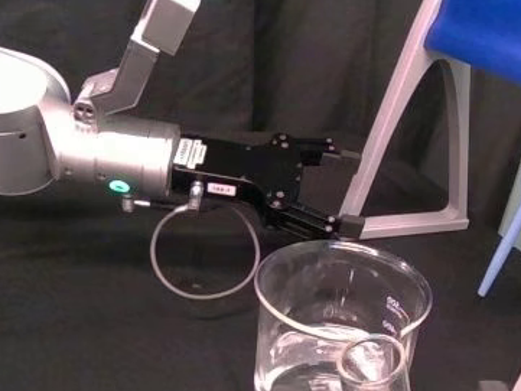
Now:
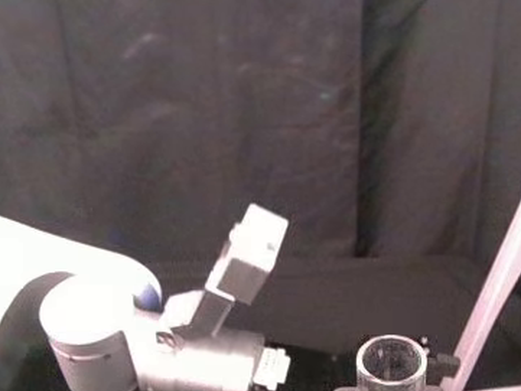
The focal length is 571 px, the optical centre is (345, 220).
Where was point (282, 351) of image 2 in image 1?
[198, 141]
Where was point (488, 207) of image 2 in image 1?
[377, 84]
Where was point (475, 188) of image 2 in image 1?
[365, 65]
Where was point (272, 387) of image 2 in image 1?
[191, 166]
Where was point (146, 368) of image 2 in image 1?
[64, 149]
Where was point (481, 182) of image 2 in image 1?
[370, 59]
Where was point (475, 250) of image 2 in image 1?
[365, 127]
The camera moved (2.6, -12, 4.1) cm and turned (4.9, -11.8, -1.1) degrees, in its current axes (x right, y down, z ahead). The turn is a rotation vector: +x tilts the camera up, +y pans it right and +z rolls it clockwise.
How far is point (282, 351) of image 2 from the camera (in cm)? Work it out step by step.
Same point in image 1: (198, 141)
Lens distortion: small
With the camera's turn undone = (198, 141) rotated by (-4.9, 11.8, 1.1) degrees = (320, 191)
Shift in y = 191 - 351 = -160 px
Pixels from centre = 191 - 220 = -29 px
Depth = (focal length * move down - pixels from centre * move ahead) / shift = (571 * (-12) - (-29) * 4.1) / (-160) = (-6852 - (-118.9)) / (-160) = -6733.1 / (-160) = 42.1 cm
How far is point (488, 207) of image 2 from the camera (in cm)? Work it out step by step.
Same point in image 1: (377, 84)
Lens distortion: small
With the camera's turn undone = (377, 84) rotated by (-4.9, 11.8, 1.1) degrees = (499, 133)
Shift in y = 133 - 207 = -74 px
Pixels from centre = 133 - 220 = -87 px
Depth = (focal length * move down - pixels from centre * move ahead) / shift = (571 * (-12) - (-87) * 4.1) / (-74) = (-6852 - (-356.7)) / (-74) = -6495.3 / (-74) = 87.8 cm
